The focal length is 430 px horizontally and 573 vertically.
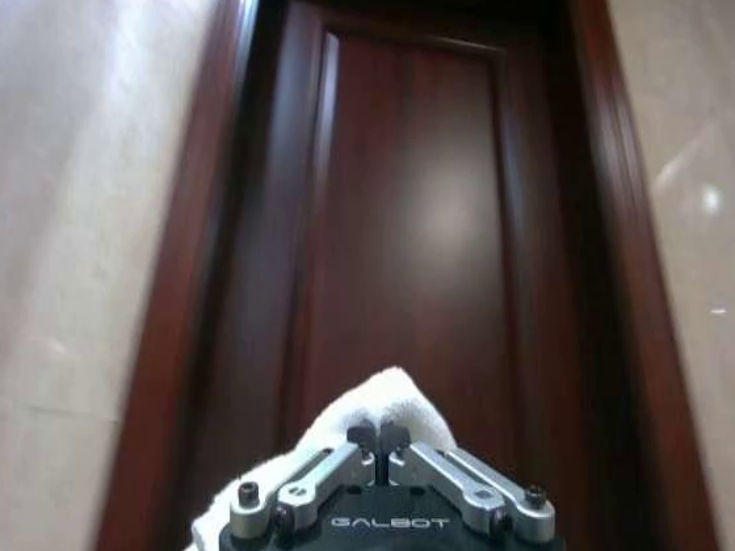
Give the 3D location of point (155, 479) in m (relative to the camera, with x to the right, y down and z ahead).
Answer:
(-0.282, 0.203, 0.549)

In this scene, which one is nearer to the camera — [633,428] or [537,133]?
[633,428]

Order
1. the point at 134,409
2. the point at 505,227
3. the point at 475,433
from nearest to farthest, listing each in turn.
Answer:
the point at 134,409 → the point at 475,433 → the point at 505,227

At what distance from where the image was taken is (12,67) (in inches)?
31.64

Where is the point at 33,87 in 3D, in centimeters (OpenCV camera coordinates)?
(-64.5, -27.3, 80.8)

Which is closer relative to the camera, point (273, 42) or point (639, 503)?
point (639, 503)

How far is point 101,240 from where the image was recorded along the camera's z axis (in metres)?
0.70

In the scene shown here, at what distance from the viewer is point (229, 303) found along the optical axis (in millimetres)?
758

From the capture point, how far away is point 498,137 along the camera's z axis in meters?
0.94

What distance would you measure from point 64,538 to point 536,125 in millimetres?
1003

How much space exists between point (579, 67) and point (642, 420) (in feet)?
1.74

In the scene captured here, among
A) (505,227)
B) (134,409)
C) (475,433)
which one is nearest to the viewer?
(134,409)

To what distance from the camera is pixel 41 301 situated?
657mm

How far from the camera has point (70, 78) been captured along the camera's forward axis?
0.82 meters

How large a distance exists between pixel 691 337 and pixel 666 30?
567 mm

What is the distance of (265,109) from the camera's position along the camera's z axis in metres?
0.93

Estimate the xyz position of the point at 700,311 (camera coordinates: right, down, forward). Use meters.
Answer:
(0.543, 0.045, 0.705)

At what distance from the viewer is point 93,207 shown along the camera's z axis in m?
0.72

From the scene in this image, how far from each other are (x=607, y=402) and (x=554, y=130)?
452mm

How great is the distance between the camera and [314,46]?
2.980 ft

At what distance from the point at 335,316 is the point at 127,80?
0.54 meters

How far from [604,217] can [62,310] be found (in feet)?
2.95

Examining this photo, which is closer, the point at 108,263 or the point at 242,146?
the point at 108,263
